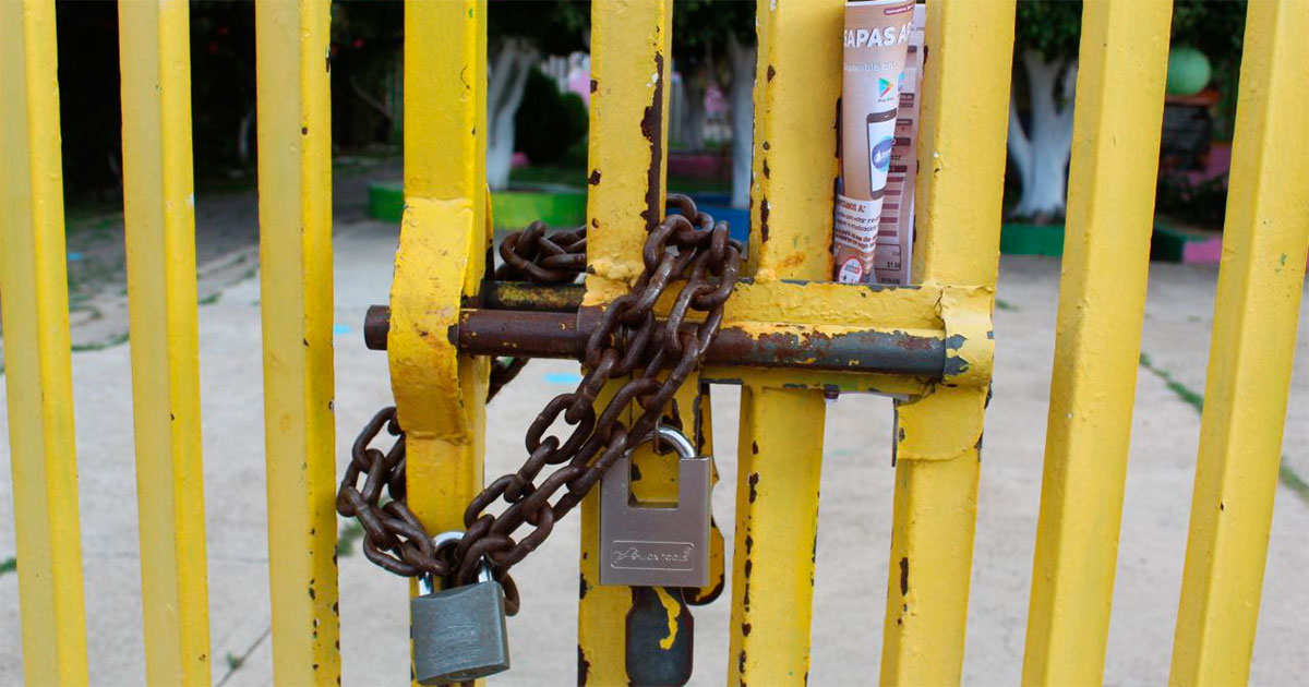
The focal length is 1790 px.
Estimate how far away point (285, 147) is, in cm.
99.9
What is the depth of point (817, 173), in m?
0.97
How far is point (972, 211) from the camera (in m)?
0.96
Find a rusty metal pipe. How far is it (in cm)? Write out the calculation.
Position in the image: (721, 352)
Endpoints: (364, 325), (945, 356)
Apparent size = √((945 − 364)² + (356 − 325)²) = 582 px
True size ≈ 30.9 cm
Distance = focal length × true size / apparent size = 1790 × 30.9 / 582 = 95.0 cm
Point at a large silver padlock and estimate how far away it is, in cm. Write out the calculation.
Position in the image: (656, 525)
Endpoints: (641, 585), (679, 432)
Apparent size = √((679 − 641)² + (585 − 432)²) = 158 px
True size ≈ 8.7 cm
Distance = focal length × true size / apparent size = 1790 × 8.7 / 158 = 98.6 cm
